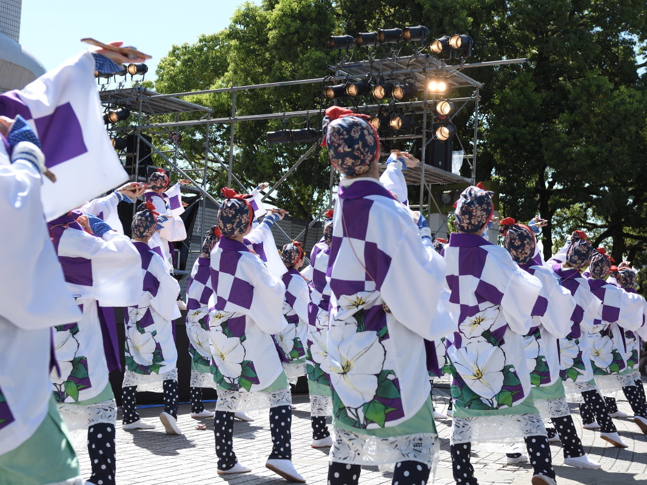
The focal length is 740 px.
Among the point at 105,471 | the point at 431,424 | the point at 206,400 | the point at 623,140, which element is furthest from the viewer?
the point at 623,140

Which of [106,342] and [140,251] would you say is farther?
[140,251]

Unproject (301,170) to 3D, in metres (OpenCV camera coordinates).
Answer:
(-0.65, -2.07, 21.41)

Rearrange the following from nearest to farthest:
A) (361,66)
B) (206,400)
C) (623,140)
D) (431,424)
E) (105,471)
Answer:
(431,424), (105,471), (206,400), (361,66), (623,140)

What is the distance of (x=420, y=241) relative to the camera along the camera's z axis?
3453 mm

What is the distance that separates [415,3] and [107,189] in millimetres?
18317

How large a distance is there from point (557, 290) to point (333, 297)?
285cm

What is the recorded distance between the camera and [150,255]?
24.1 feet

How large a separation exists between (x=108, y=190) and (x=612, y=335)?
6.97m

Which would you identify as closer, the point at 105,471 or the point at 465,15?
the point at 105,471

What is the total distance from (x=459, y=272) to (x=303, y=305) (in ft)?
12.7

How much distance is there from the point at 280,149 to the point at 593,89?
9.17 m

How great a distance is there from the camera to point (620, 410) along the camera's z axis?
35.1 ft

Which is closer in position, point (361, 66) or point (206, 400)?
point (206, 400)

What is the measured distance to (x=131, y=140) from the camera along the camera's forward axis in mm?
16127

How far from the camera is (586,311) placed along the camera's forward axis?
7382mm

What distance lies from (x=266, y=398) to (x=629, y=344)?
4948 millimetres

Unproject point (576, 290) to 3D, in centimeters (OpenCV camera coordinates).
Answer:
(249, 47, 732)

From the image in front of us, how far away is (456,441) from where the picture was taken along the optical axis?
4.97 m

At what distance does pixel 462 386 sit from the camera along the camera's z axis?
201 inches

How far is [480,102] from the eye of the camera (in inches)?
792

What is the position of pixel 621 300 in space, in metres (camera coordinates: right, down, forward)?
(3.28, 0.64, 8.19)

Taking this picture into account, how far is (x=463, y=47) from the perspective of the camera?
12.6 metres
